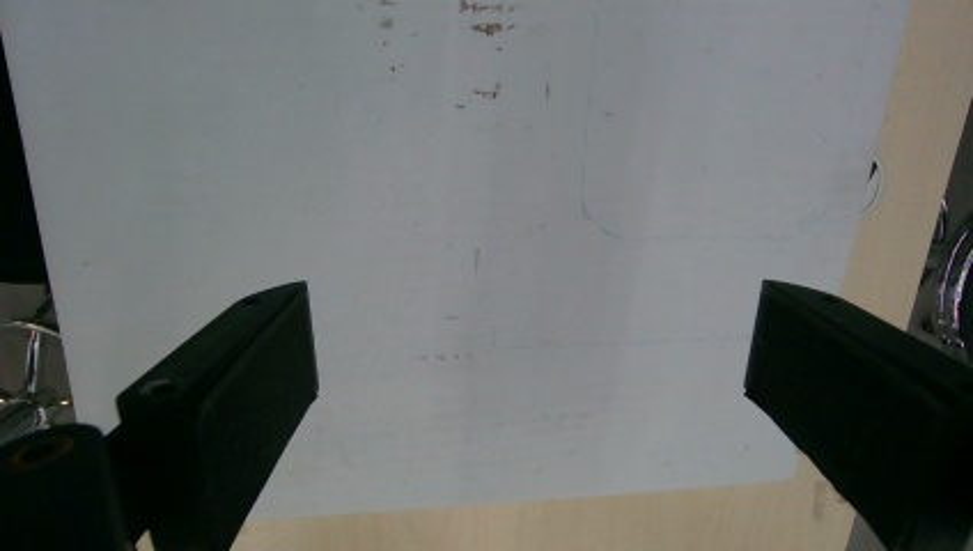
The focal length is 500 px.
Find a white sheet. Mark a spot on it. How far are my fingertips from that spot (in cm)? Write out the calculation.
Where the fingertips would meet: pixel (525, 304), depth ~ 11.2 cm
White sheet: pixel (483, 230), depth ~ 30.3 cm
Ahead = object depth - fingertip depth = 30.3 - 11.2 = 19.1 cm
Right of the fingertips ~ -1.0 cm
Down from the fingertips ~ -3.3 cm
Total distance = sqrt(ahead**2 + right**2 + down**2) = sqrt(19.1**2 + (-1.0)**2 + (-3.3)**2) = 19.4 cm
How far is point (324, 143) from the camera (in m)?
0.275
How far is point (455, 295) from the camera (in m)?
0.312
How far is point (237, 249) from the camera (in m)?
0.284
